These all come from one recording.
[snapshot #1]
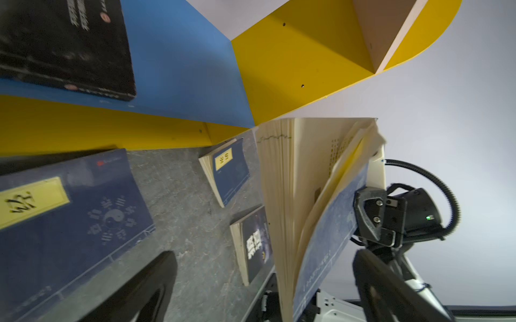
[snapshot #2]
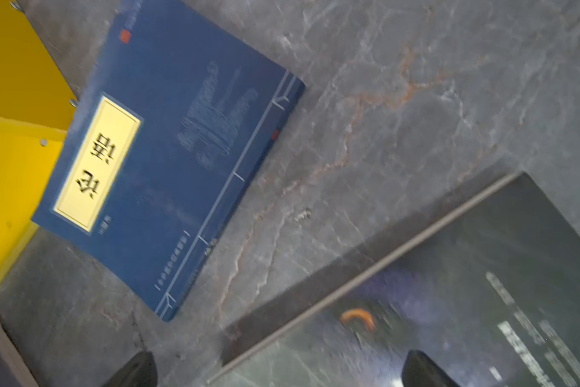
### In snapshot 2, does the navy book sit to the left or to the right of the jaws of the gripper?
Left.

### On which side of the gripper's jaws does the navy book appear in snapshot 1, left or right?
Left.

